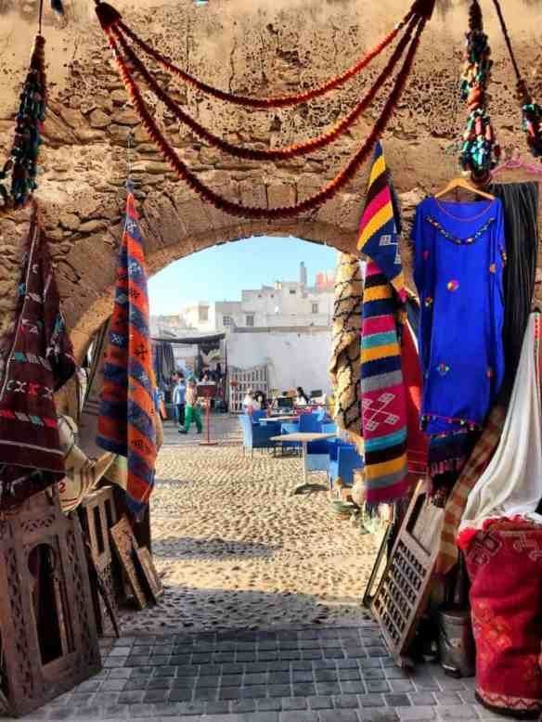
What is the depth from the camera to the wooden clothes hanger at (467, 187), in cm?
321.5
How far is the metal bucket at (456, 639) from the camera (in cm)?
321.3
